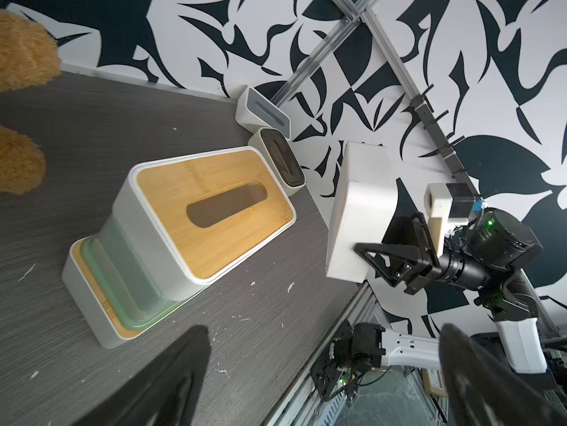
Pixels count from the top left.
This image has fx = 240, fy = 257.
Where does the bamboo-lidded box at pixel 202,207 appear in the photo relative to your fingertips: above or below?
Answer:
The bamboo-lidded box at pixel 202,207 appears above the fingertips in the photo.
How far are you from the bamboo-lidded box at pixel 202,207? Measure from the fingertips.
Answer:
It's 20.2 cm.
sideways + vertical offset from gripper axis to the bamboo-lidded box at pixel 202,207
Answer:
Move the gripper 12.2 cm to the left and 2.7 cm down.
